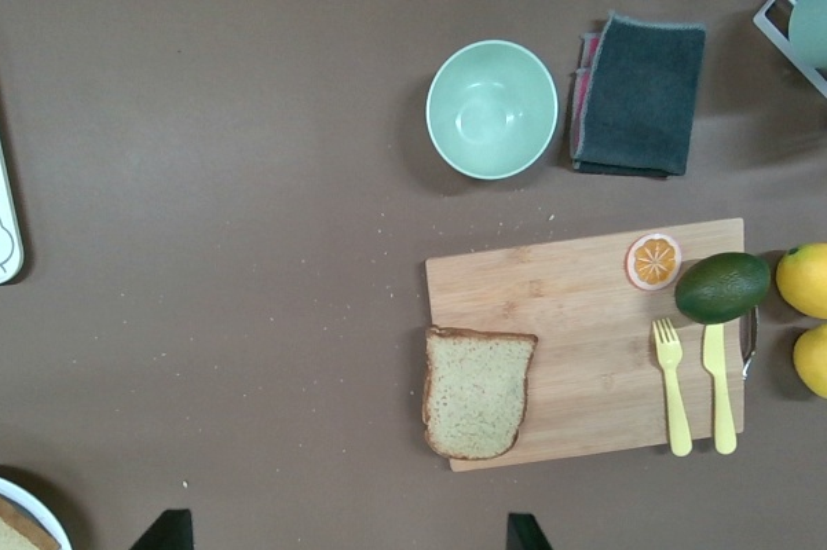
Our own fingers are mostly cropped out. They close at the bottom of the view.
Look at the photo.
L/R of the bread at (476, 370) w.r.t. gripper: right
end effector advance needed to reach the bread at (476, 370): 39.0cm
